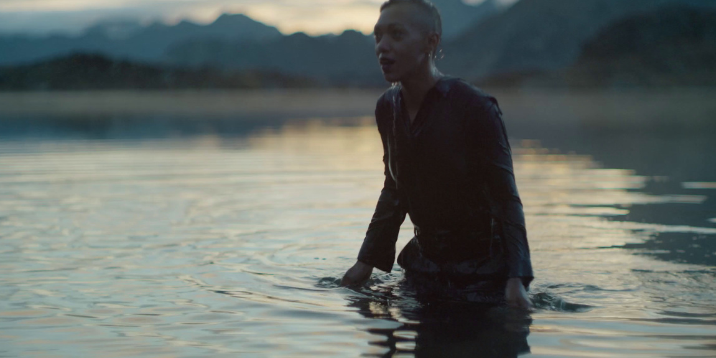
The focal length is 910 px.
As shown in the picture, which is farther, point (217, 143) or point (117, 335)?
point (217, 143)

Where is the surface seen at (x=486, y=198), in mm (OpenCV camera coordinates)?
(758, 114, 5377)

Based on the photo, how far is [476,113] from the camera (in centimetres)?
512

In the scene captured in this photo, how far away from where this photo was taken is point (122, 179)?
13.8m

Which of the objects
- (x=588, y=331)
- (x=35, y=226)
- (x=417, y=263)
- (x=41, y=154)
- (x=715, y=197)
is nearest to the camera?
(x=588, y=331)

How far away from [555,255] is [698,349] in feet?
9.71

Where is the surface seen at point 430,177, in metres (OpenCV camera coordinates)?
(0.43, -0.01, 5.38)

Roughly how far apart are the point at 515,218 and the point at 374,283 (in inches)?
55.2

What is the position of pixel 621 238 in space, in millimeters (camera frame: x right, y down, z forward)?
(2384, 541, 8178)

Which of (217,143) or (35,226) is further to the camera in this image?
(217,143)

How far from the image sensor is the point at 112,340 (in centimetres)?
485

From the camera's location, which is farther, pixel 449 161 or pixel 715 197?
pixel 715 197

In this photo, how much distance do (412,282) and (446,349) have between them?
4.48 ft

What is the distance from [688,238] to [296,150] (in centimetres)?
1261

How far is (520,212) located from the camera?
205 inches

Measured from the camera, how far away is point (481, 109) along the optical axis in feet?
16.7

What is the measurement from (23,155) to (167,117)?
92.1ft

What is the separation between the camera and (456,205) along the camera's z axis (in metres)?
5.43

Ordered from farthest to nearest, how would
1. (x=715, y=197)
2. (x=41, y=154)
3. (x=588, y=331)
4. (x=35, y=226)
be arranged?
(x=41, y=154)
(x=715, y=197)
(x=35, y=226)
(x=588, y=331)

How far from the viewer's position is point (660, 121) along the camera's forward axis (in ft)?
121

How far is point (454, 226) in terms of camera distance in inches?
217

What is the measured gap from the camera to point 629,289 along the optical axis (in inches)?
239

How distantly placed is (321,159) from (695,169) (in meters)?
6.71
